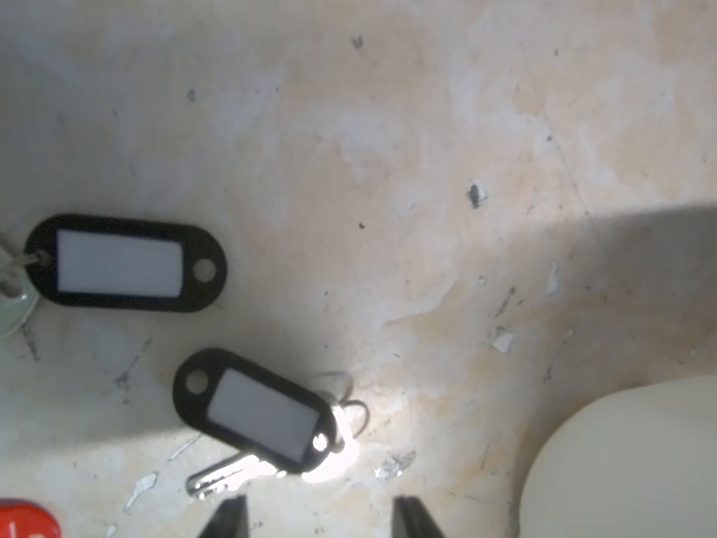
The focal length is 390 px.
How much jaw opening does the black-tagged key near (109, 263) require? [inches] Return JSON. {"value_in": 0.9}
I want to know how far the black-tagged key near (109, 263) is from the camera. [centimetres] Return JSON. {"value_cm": 10.3}
